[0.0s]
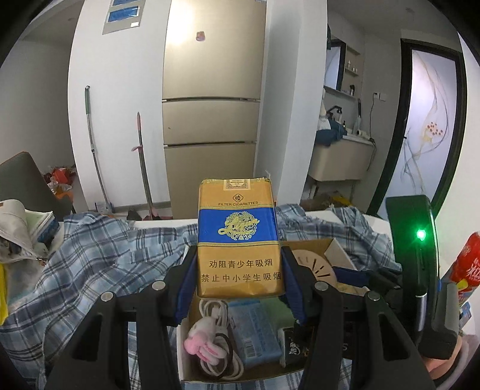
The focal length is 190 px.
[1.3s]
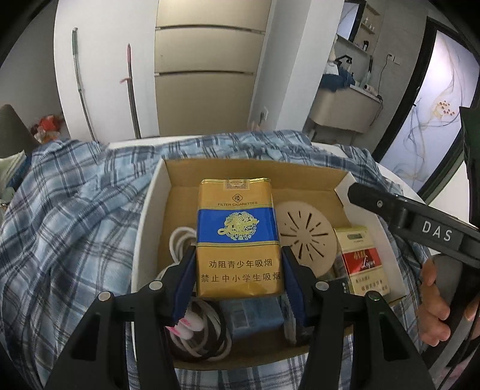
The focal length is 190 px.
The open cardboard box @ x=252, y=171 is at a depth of 20.7 centimetres.
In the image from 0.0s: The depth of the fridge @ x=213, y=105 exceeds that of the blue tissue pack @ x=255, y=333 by 69.5 centimetres.
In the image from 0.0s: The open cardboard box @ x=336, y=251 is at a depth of 27.0 centimetres.
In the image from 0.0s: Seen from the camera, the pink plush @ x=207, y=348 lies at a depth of 13.0 centimetres.
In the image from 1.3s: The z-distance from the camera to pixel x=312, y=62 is 84.3 centimetres.
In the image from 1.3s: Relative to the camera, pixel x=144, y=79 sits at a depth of 100.0 centimetres.
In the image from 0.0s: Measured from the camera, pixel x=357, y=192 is 190.3 centimetres away.
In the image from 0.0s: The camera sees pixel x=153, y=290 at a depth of 6.9 centimetres.
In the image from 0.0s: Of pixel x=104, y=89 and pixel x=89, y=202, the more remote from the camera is pixel x=89, y=202.
